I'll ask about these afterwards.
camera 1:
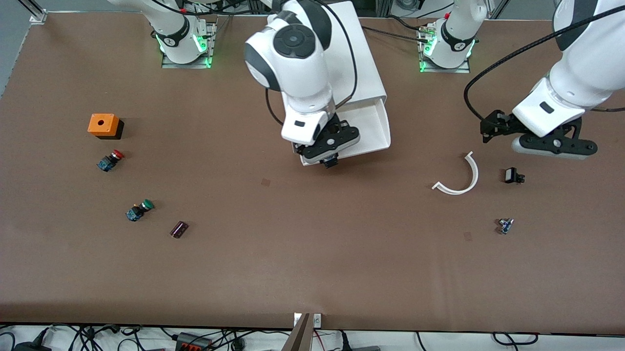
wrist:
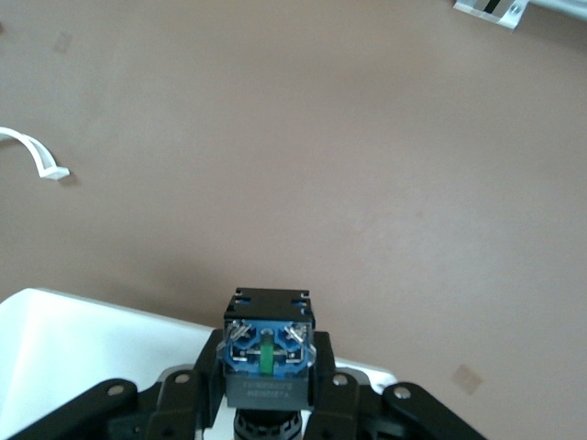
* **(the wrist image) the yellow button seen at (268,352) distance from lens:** 5.1 in.
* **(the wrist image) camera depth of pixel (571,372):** 15.8 in.
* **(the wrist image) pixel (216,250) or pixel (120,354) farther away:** Pixel (216,250).
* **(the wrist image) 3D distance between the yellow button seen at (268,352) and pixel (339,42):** 17.4 in.
